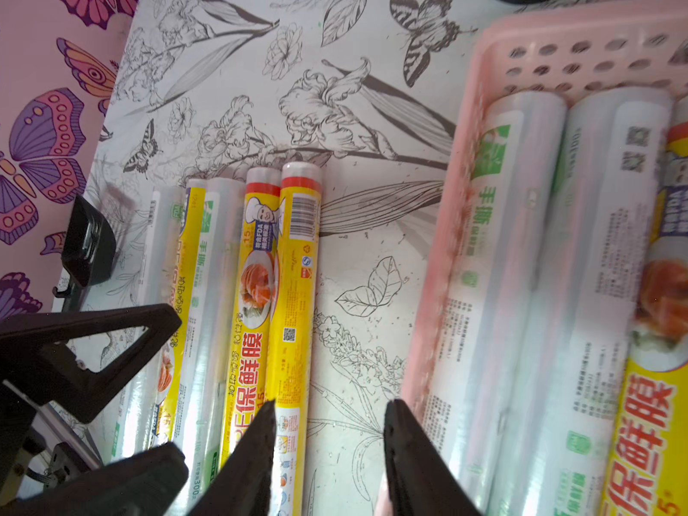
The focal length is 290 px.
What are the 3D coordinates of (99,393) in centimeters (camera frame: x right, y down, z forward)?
(-13.3, 6.9, 15.2)

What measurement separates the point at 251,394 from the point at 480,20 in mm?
369

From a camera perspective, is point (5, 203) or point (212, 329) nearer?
point (212, 329)

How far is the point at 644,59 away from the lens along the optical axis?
0.527ft

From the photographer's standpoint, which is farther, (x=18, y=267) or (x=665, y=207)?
(x=18, y=267)

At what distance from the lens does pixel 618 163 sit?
0.165 metres

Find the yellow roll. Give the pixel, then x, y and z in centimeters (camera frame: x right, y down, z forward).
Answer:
(297, 291), at (-4.1, 2.7, 25.0)

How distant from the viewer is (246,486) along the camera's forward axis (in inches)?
2.55

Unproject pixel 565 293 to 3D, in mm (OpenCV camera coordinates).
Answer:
(125, 18, 170)

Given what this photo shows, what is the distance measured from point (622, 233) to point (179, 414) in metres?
0.358

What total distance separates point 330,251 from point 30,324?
0.674 feet

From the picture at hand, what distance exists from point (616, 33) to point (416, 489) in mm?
215

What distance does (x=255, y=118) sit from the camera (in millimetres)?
343

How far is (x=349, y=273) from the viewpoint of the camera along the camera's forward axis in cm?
27.1

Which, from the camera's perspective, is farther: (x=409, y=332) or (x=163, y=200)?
(x=163, y=200)

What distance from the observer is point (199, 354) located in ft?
0.895

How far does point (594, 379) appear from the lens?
0.159m

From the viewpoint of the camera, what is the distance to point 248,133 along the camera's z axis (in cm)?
34.4
